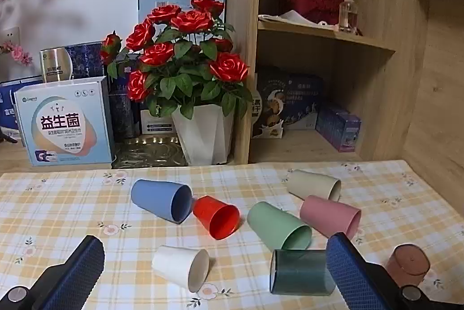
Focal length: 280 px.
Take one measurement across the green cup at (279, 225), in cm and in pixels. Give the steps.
True size ≈ 6.4 cm
Opposite edges: (269, 248), (286, 212)
Size in pixels = √((286 − 269)² + (248 − 212)²) = 40 px
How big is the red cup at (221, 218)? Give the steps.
True size ≈ 8.3 cm
Opposite edges: (204, 196), (232, 232)
Size in pixels = √((232 − 204)² + (232 − 196)²) = 46 px
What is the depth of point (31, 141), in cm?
67.5
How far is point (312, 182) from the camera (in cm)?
53.2
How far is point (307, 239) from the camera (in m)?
0.431
